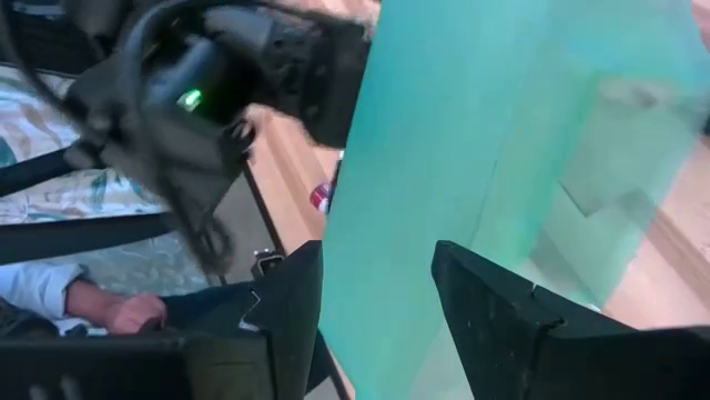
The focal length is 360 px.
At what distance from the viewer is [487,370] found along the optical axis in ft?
0.27

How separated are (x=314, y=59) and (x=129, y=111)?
0.310ft

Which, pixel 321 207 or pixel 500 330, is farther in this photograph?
pixel 321 207

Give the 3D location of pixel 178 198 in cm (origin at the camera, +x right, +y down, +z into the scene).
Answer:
(-9.0, 0.0, 18.6)

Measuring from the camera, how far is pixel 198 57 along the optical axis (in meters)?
0.18

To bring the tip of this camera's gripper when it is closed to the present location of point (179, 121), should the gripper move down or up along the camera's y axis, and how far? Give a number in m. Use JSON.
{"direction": "up", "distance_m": 0.053}

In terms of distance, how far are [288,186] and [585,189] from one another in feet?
1.22

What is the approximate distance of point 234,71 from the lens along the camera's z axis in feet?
0.63

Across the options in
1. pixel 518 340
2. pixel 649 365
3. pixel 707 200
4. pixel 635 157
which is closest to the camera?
pixel 649 365

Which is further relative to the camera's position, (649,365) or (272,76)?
(272,76)

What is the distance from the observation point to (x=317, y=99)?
0.657ft

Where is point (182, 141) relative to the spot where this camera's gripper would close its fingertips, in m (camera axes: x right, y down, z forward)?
(-0.089, -0.045, 0.057)

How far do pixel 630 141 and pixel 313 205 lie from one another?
12.83 inches

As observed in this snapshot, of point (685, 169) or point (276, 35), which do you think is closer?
point (276, 35)

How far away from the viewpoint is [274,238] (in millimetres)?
559

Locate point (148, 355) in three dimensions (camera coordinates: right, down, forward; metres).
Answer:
(-0.020, 0.015, 0.035)

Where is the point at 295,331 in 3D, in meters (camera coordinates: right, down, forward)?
(-0.011, 0.026, 0.071)

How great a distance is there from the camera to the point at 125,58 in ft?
0.55

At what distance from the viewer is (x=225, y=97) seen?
18.4 cm

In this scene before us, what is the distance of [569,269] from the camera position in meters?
0.30

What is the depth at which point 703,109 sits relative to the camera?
0.24 m

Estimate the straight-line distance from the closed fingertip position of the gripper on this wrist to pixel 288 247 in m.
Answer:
0.44

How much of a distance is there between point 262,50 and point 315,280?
0.16 m

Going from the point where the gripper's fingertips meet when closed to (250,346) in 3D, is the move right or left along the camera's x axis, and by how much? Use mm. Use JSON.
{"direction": "left", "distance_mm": 25}

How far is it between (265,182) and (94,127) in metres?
0.41

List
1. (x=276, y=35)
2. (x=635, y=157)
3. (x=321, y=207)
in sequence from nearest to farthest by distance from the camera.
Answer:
(x=276, y=35), (x=635, y=157), (x=321, y=207)

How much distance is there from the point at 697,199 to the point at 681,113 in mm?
60
